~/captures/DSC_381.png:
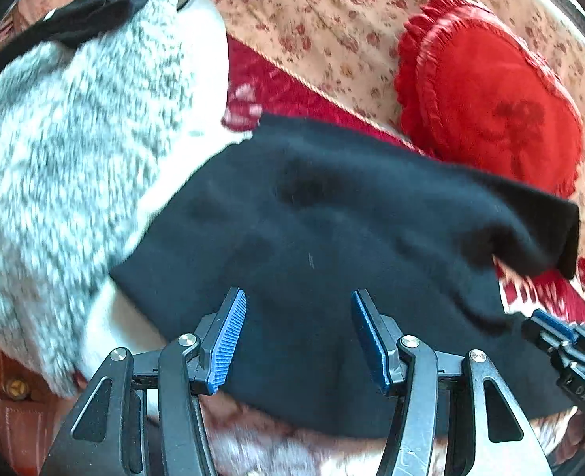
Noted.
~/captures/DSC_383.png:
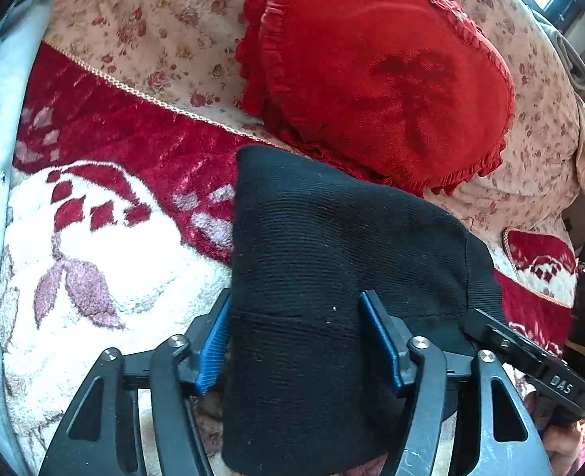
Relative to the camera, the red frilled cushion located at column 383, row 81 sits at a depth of 19.9 cm.
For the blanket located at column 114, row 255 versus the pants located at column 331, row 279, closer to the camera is the pants.
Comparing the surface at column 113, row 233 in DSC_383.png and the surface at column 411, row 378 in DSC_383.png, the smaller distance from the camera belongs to the surface at column 411, row 378 in DSC_383.png.
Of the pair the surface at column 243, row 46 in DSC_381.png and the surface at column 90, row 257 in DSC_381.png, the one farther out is the surface at column 243, row 46 in DSC_381.png.
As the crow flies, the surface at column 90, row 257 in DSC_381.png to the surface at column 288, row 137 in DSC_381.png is 19.4 cm.
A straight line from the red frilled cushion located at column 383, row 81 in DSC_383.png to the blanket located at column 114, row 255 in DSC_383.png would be 27.6 cm long.
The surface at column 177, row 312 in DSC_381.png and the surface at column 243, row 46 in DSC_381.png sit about 35.0 cm from each other.
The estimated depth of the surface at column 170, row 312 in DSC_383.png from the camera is 11.5 cm.
